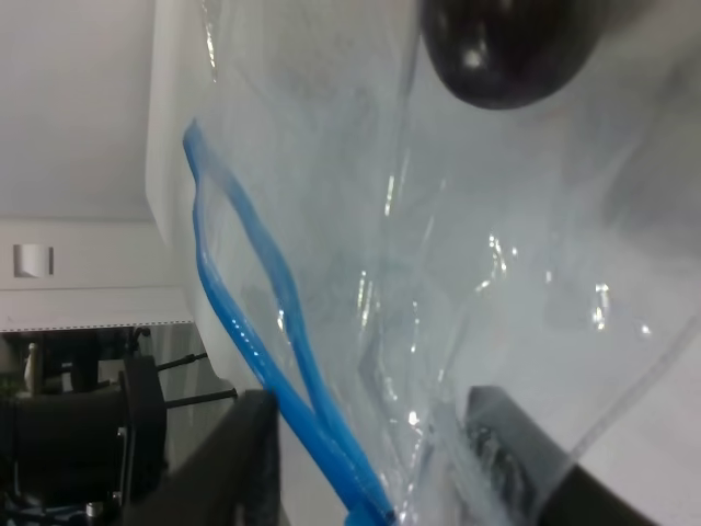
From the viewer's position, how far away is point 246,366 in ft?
1.544

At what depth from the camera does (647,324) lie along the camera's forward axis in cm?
17.1

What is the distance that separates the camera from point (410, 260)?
0.907ft

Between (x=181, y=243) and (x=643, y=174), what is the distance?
55.7cm

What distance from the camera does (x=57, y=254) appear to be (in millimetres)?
1495

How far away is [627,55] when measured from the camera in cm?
17.4

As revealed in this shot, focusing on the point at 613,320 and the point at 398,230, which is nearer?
the point at 613,320

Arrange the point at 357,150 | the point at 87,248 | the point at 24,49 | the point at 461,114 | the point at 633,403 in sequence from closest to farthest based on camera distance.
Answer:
the point at 633,403, the point at 461,114, the point at 357,150, the point at 24,49, the point at 87,248

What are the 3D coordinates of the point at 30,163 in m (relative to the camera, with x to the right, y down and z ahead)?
(-0.438, -0.143, 0.919)

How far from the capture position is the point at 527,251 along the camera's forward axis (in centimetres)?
21.7

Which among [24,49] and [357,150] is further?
[24,49]

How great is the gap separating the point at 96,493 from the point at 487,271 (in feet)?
1.643

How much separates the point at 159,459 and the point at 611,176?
0.514 m

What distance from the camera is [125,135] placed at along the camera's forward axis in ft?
3.029

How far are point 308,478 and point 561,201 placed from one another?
0.229 m

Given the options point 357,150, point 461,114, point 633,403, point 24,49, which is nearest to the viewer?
point 633,403

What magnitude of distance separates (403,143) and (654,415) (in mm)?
158

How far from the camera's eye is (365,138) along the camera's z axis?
1.047 feet

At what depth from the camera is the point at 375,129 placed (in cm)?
31.0

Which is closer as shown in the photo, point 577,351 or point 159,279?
point 577,351

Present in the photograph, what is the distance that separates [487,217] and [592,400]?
2.95 inches

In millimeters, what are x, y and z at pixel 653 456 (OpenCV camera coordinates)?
(75, 47, 164)

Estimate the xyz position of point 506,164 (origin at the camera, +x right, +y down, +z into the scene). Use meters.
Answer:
(0.054, -0.035, 0.225)
